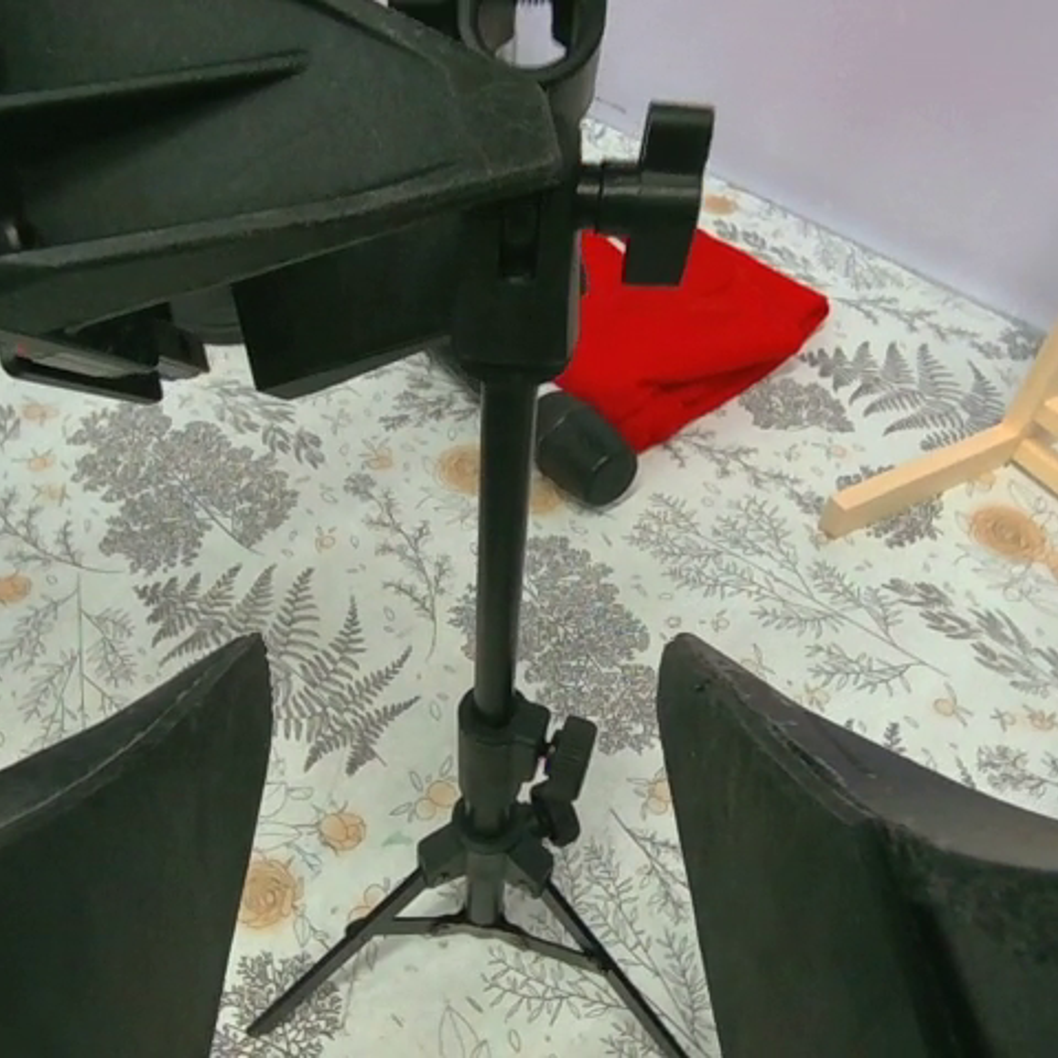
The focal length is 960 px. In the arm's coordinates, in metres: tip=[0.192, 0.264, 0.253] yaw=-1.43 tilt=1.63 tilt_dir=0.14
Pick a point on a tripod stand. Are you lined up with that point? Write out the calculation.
Tripod stand: at (497, 554)
Spot straight below the gripper: below the image
Gap right in the image ~ 0.007 m
Gap up in the image ~ 0.044 m
Image right, in the arm's axes = (cos(yaw), sin(yaw)) = (cos(-1.43), sin(-1.43)) = (0.140, -0.990)
Image up, in the arm's axes = (-sin(yaw), cos(yaw)) = (0.990, 0.140)
Move = gap right * image right + gap up * image up = 0.007 * (0.140, -0.990) + 0.044 * (0.990, 0.140) = (0.045, -0.001) m
Target = tip + move = (0.192, 0.264) + (0.045, -0.001) = (0.237, 0.263) m
Length of the move = sqrt(0.045**2 + (-0.001)**2) = 0.045 m
Lined up (within 0.02 m)? 0.045 >= 0.02, so no
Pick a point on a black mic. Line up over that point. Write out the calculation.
Black mic: at (589, 448)
Spot straight below the gripper: below the image
Gap right in the image ~ 0.060 m
Gap up in the image ~ 0.280 m
Image right, in the arm's axes = (cos(yaw), sin(yaw)) = (cos(-1.43), sin(-1.43)) = (0.140, -0.990)
Image up, in the arm's axes = (-sin(yaw), cos(yaw)) = (0.990, 0.140)
Move = gap right * image right + gap up * image up = 0.060 * (0.140, -0.990) + 0.280 * (0.990, 0.140) = (0.286, -0.020) m
Target = tip + move = (0.192, 0.264) + (0.286, -0.020) = (0.478, 0.244) m
Length of the move = sqrt(0.286**2 + (-0.020)**2) = 0.287 m
Lined up before moving (within 0.02 m)? 0.287 >= 0.02, so no
